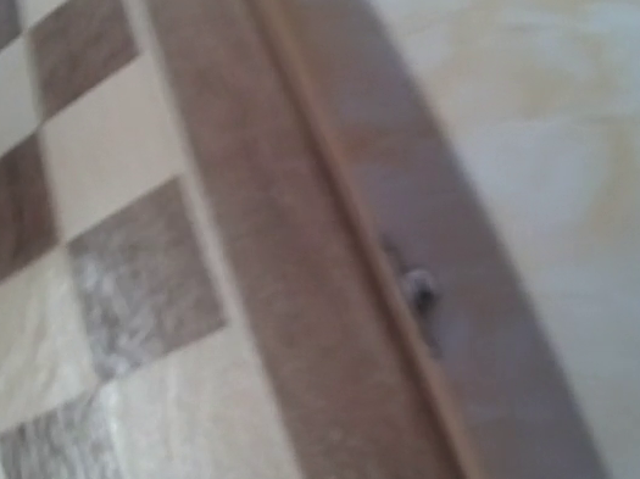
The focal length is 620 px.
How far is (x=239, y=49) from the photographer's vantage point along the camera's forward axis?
0.117 meters

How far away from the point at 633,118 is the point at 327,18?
6.8 centimetres

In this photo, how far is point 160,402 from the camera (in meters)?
0.103

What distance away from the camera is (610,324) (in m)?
0.099

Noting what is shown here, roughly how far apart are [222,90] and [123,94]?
24mm

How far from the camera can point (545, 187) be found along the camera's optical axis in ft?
0.354

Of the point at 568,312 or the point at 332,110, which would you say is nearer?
the point at 568,312

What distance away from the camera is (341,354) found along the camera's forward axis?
95 mm

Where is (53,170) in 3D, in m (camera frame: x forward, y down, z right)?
(0.125, -0.015, -0.057)

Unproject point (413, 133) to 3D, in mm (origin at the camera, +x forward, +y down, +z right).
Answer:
(120, -21, 18)

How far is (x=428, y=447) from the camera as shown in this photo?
0.089 m

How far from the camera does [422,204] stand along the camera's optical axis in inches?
4.57

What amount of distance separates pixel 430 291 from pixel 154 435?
0.181ft

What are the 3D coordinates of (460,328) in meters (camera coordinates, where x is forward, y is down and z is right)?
(0.108, 0.016, 0.025)

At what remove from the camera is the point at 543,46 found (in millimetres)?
113

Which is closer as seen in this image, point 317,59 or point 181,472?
point 181,472

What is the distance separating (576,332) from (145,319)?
0.075m

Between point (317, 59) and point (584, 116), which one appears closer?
point (584, 116)

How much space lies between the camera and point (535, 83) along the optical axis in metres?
0.113

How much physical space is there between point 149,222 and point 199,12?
0.045m

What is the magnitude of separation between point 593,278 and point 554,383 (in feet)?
0.063
